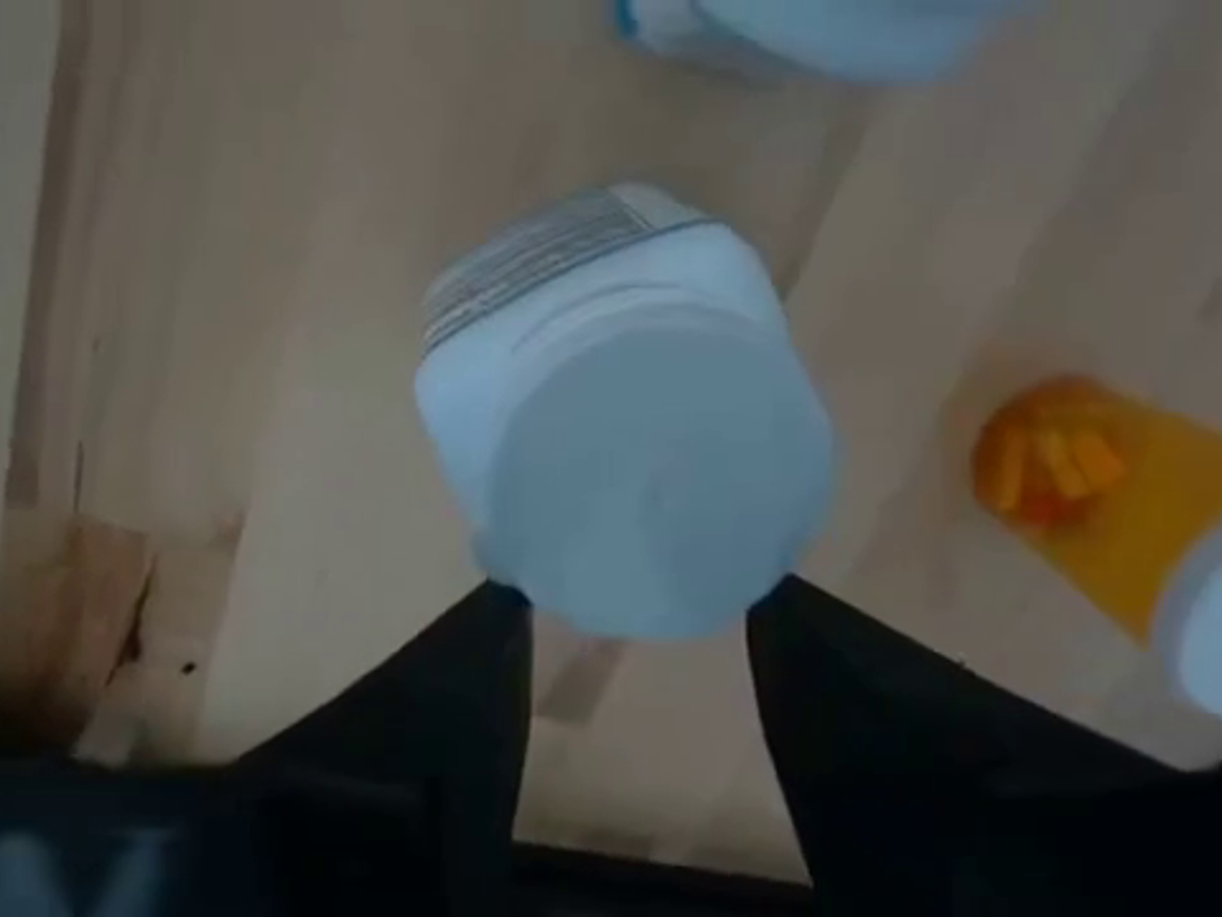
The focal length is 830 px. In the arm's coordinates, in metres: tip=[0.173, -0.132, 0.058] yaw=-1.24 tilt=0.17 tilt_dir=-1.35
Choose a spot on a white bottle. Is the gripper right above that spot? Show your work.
White bottle: pixel (627, 408)
Going straight down, the gripper lands at: (649, 610)
Offset right in the picture: about -0.005 m
Offset up in the picture: about 0.030 m
Picture right, in the arm's axes = (cos(yaw), sin(yaw)) = (cos(-1.24), sin(-1.24)) = (0.325, -0.946)
Picture up, in the arm's axes = (-sin(yaw), cos(yaw)) = (0.946, 0.325)
Move = offset right * picture right + offset up * picture up = -0.005 * (0.325, -0.946) + 0.030 * (0.946, 0.325) = (0.027, 0.014) m
Goal = tip + move = (0.173, -0.132) + (0.027, 0.014) = (0.200, -0.118) m
Length of the move = sqrt(0.027^2 + 0.014^2) = 0.030 m
Lined up (within 0.02 m)? 0.030 >= 0.02, so no
